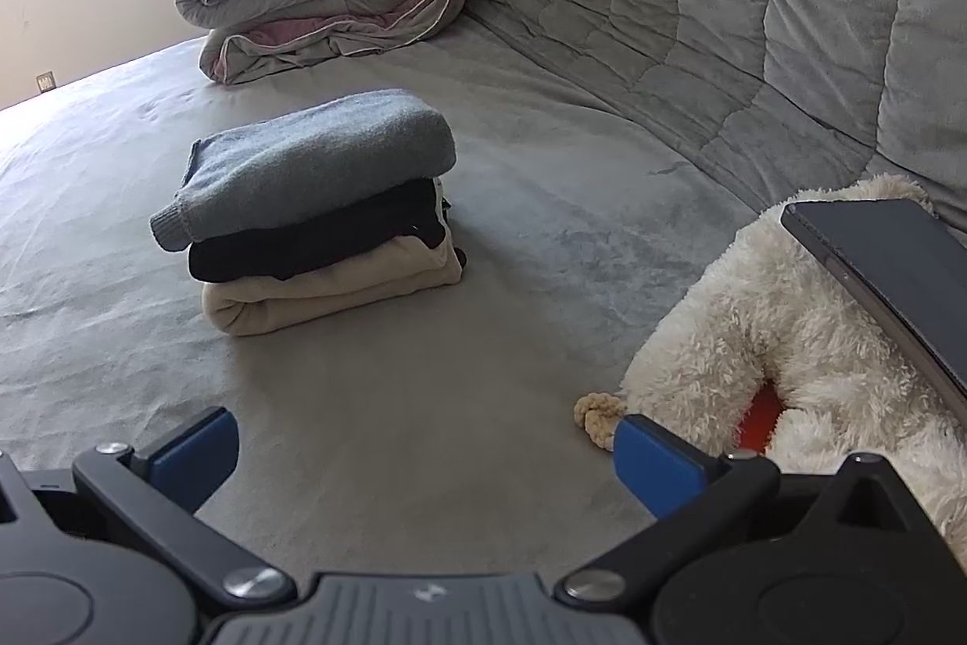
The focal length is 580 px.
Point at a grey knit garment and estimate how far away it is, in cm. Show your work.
Position in the image: (284, 170)
Edges: (174, 200), (447, 124)
Size in pixels = sqrt((447 - 174)^2 + (200 - 124)^2) = 283 px
Physical size ≈ 18.2 cm
Depth = focal length * physical size / size in pixels = 580 * 18.2 / 283 = 37.3 cm
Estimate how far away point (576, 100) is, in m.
0.612
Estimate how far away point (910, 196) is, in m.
0.296
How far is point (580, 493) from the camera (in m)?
0.278
